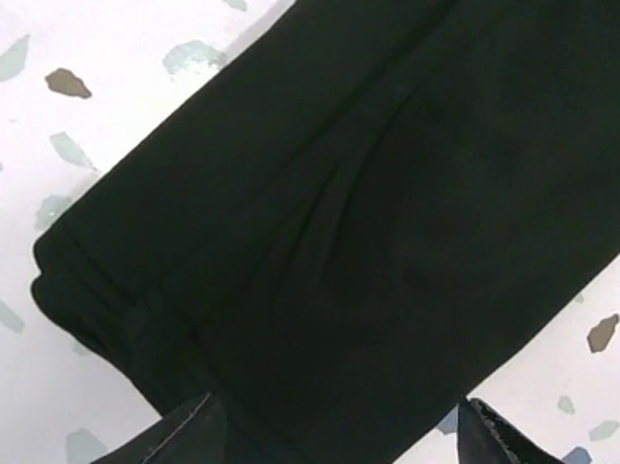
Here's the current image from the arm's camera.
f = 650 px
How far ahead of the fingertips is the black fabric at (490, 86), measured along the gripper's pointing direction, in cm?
9.6

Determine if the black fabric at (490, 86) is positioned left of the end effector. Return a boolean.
false

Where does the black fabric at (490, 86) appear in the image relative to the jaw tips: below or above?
above

